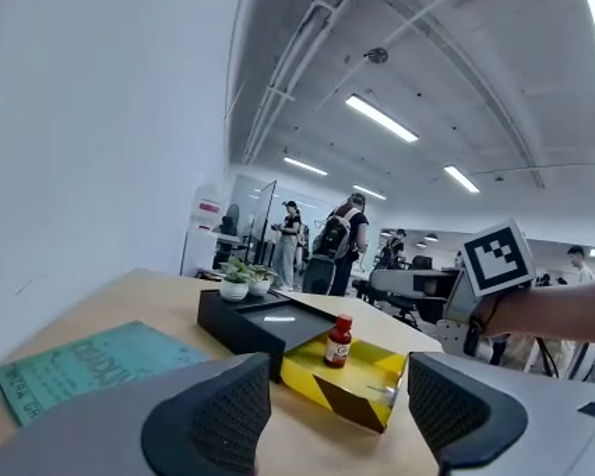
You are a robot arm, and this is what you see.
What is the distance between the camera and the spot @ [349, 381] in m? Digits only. 0.33
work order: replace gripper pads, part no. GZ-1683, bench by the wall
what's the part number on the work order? the part number is GZ-1683.
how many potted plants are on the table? there are two small potted plants on the table.
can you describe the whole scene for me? a light wooden table stands against a pale wall, holding a green book or folder, some little plants in white pots, and a black and yellow box with a small red-capped bottle in it. dark gripper jaws reach in from the bottom, and an arm with a black and white square marker is on the right. behind the table, several people are standing around a big room with long ceiling lights and exposed pipes.
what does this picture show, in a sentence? it shows a gripper held over a table with an open black and yellow box with a small bottle inside, in a busy room with people in the background.
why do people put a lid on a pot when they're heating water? a lid keeps the heat and steam in, so the water boils faster.
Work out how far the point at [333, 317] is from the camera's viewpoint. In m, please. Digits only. 0.48
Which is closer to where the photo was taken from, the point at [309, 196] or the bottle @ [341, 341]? bottle @ [341, 341]
